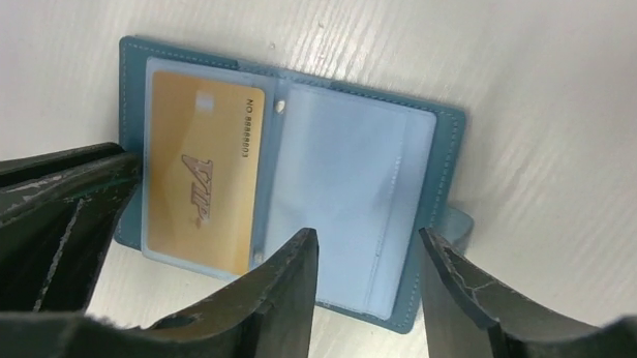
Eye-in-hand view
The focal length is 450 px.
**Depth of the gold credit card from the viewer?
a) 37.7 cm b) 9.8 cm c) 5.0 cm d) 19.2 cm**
d

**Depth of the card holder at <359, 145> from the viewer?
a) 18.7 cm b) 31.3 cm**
a

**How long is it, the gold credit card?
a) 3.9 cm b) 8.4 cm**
b

